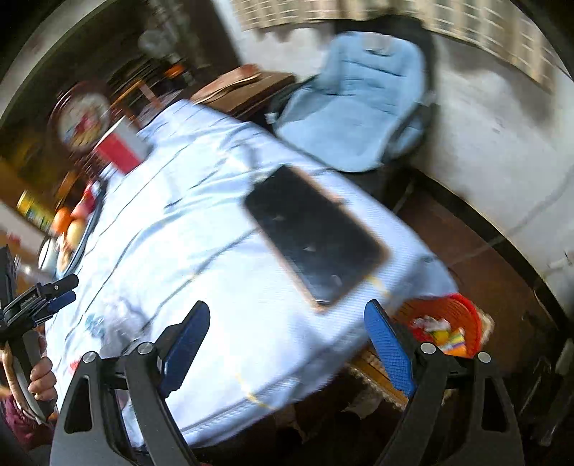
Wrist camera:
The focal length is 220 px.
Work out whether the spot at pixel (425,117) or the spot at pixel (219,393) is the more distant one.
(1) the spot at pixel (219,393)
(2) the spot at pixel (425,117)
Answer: (2)
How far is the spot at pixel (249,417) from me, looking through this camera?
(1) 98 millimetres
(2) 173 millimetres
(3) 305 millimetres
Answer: (2)
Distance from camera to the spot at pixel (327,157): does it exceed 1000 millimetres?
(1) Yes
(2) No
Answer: (2)
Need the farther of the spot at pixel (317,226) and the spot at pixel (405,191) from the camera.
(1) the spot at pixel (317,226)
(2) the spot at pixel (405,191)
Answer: (2)
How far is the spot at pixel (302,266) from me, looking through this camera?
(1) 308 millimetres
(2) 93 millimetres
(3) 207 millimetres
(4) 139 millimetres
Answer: (3)
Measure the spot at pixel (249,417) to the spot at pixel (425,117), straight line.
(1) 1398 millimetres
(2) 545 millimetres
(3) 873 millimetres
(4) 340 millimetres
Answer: (3)
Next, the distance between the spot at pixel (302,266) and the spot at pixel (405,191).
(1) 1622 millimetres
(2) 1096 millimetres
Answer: (2)
